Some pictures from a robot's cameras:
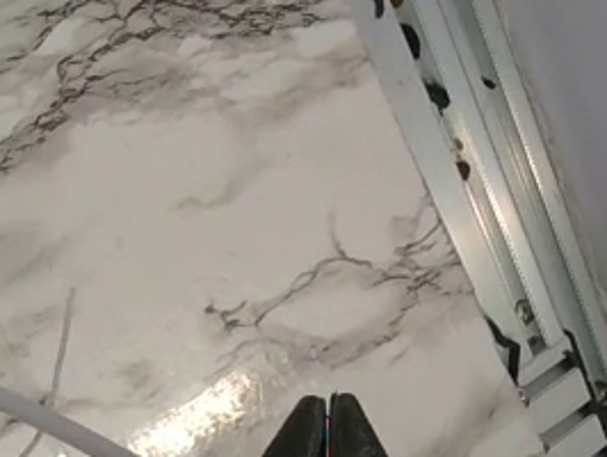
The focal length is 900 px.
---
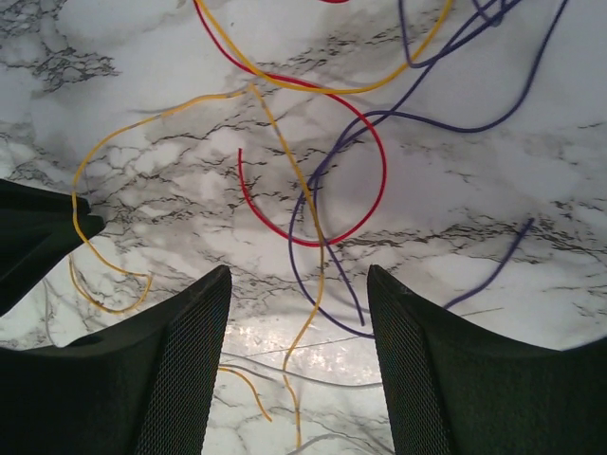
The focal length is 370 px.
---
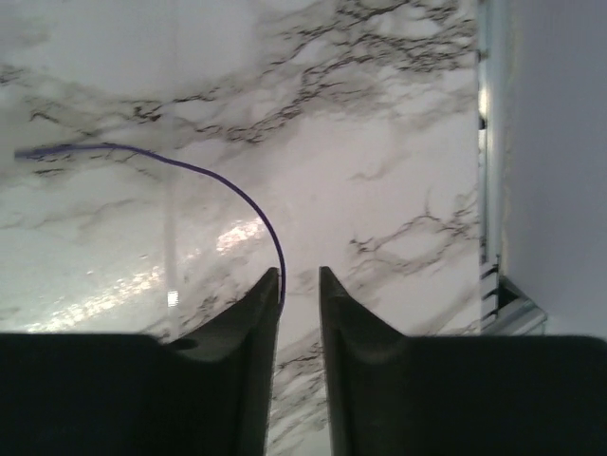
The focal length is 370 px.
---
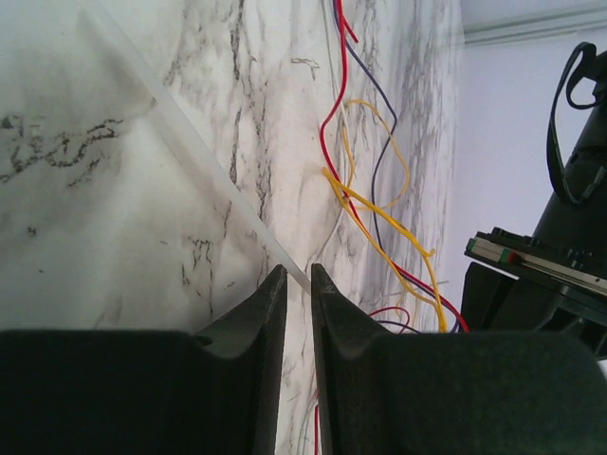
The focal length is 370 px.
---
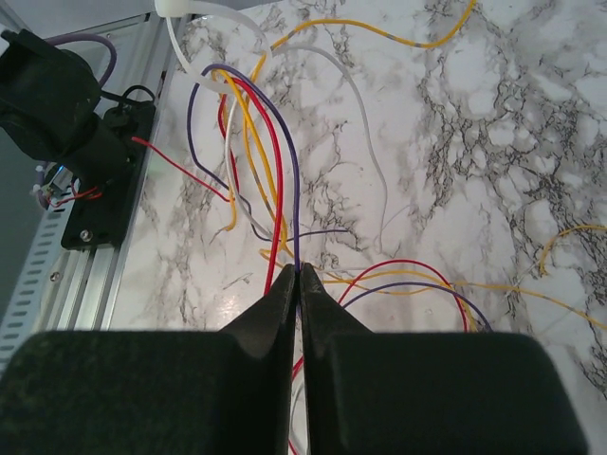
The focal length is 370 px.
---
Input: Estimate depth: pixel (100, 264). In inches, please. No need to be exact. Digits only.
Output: 15
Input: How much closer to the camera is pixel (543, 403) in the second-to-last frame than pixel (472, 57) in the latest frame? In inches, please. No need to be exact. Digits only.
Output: 14
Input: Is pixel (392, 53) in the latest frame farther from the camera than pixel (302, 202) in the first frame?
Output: Yes
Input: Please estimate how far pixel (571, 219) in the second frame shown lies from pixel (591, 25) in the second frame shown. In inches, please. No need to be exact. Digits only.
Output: 3
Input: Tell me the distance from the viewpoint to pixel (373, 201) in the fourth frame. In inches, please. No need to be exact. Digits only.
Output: 11
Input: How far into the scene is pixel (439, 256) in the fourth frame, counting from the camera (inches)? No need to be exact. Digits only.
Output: 24
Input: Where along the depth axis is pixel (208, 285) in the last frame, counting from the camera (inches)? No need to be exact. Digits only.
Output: 13
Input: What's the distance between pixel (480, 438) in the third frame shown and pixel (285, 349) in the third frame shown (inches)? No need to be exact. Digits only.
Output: 8
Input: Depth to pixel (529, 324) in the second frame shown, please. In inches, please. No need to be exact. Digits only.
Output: 7
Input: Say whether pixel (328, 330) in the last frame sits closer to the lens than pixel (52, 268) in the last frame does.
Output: Yes
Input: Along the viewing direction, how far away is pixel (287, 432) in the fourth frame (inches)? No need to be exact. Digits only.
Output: 7
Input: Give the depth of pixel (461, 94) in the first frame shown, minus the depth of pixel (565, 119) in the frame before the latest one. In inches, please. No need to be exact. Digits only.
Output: -12
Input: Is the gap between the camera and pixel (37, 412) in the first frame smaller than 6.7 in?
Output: No
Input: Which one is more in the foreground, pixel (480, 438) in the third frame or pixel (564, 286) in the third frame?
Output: pixel (480, 438) in the third frame
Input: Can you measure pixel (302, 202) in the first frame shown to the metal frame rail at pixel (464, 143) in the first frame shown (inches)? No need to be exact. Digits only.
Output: 4
